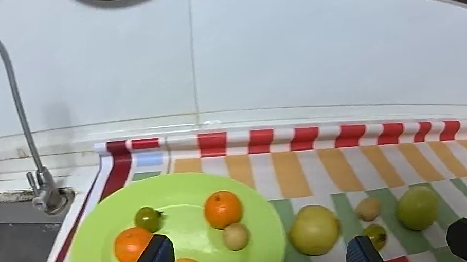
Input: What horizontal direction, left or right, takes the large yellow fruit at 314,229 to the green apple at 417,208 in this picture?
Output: right
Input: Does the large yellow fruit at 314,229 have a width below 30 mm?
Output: no
